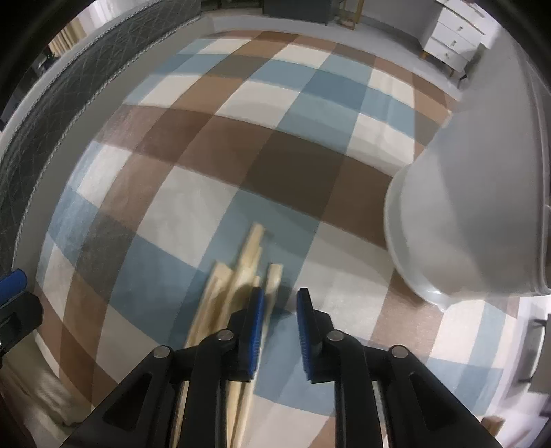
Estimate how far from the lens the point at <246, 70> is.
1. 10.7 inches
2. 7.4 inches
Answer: 2.
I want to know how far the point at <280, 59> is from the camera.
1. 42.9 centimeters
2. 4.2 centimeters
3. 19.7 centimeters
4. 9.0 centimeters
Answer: 3.
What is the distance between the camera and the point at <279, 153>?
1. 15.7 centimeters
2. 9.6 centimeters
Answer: 1.
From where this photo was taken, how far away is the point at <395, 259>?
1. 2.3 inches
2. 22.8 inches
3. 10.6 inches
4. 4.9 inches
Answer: 4.
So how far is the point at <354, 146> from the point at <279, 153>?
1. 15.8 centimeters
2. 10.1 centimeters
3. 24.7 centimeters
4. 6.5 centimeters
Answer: 4.
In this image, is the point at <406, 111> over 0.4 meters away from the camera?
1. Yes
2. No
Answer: 2.
